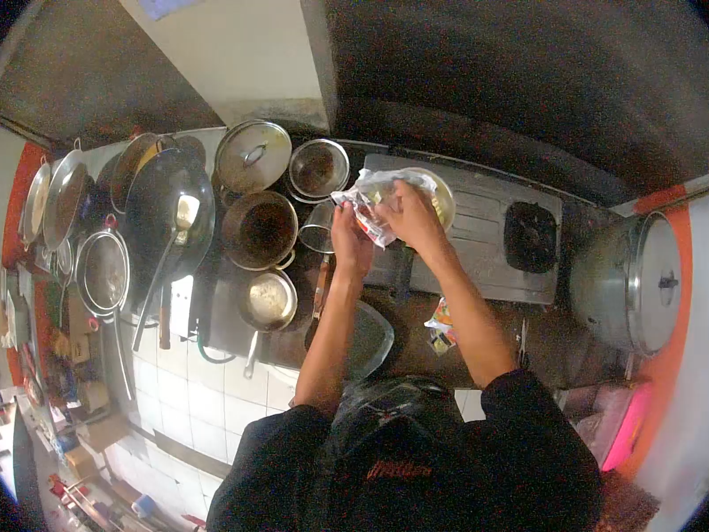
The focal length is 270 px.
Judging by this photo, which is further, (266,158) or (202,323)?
(202,323)

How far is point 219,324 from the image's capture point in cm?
84.9

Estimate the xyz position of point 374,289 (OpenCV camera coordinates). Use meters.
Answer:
(0.057, 0.068, 0.789)

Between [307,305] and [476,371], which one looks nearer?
[476,371]

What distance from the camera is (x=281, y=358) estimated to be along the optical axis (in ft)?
2.757

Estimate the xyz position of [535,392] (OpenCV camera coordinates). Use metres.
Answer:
(0.731, 0.519, 0.842)

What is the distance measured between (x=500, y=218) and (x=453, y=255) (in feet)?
1.528

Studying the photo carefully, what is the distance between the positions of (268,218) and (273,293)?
236mm

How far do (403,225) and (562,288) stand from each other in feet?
2.499

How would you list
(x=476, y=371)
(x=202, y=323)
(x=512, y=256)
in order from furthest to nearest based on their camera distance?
(x=202, y=323) > (x=512, y=256) > (x=476, y=371)

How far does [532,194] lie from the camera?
72.9 cm

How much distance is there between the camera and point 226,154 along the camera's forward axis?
2.524ft

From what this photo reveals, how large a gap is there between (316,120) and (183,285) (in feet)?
2.300

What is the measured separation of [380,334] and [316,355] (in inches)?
16.14

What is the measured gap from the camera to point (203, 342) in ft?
2.798

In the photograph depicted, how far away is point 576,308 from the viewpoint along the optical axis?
2.589ft

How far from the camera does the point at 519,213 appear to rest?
0.740 meters

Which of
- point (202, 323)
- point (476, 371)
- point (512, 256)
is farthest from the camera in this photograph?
point (202, 323)

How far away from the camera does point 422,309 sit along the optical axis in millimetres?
831

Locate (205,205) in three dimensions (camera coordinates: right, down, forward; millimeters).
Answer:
(-450, -180, 720)

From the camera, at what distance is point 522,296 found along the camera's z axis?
75.7 centimetres

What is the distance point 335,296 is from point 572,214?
35.23 inches

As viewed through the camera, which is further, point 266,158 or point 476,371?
point 266,158
